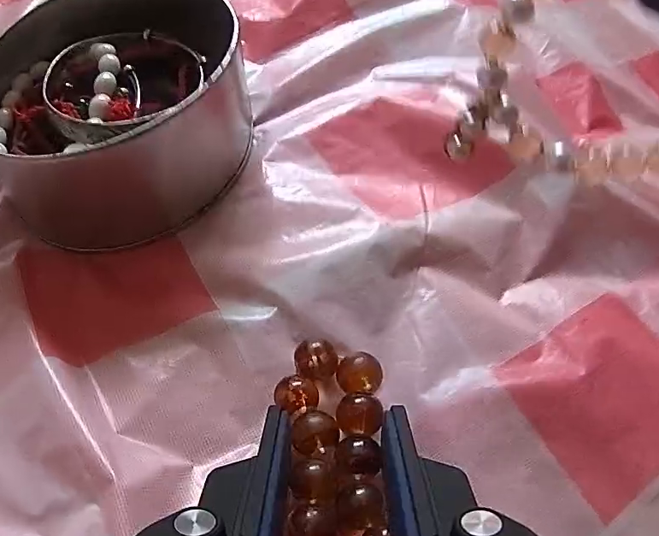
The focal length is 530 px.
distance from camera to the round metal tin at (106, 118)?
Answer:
Depth: 148 millimetres.
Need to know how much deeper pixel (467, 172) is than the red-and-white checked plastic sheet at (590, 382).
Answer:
Looks like 45 millimetres.
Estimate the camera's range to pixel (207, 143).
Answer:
It's roughly 152 millimetres from the lens.
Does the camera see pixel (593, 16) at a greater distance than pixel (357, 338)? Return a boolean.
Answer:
True
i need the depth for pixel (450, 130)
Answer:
Somewhere near 181 millimetres.
